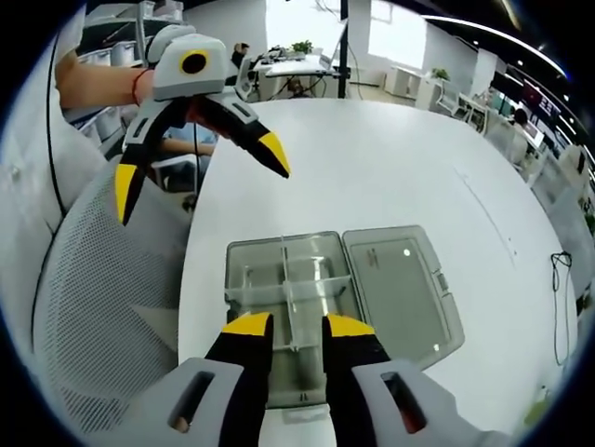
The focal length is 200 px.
<question>Estimate the real-world distance between the point at (378, 284) and the tray at (232, 279).
a. 9.7 cm
b. 14.6 cm
c. 22.1 cm</question>
<answer>b.</answer>
<question>How far does the camera sit from the tray at (232, 279)?
a. 8.1 cm
b. 12.1 cm
c. 17.9 cm
d. 26.7 cm</question>
<answer>c.</answer>
<question>Using depth, how far is the point at (244, 290) from the point at (433, 277)?
a. 20.4 cm
b. 9.6 cm</question>
<answer>a.</answer>
<question>What's the length of the vector from the point at (227, 218) to the point at (323, 172)?
a. 66.0 cm
b. 9.2 cm
c. 34.3 cm
d. 17.8 cm</question>
<answer>d.</answer>
<question>Who's closer to the camera, the point at (244, 290) or the point at (367, 163)?
a. the point at (244, 290)
b. the point at (367, 163)</question>
<answer>a.</answer>
<question>For my depth test, please say which of the point at (227, 218) and the point at (433, 277) is the farther object.
a. the point at (227, 218)
b. the point at (433, 277)</question>
<answer>a.</answer>
<question>So which is further, the point at (323, 172) or the point at (243, 74)?
a. the point at (243, 74)
b. the point at (323, 172)</question>
<answer>a.</answer>
<question>Quick sanity check: the point at (378, 284) more than 40 cm out from the camera?
a. Yes
b. No</question>
<answer>b.</answer>
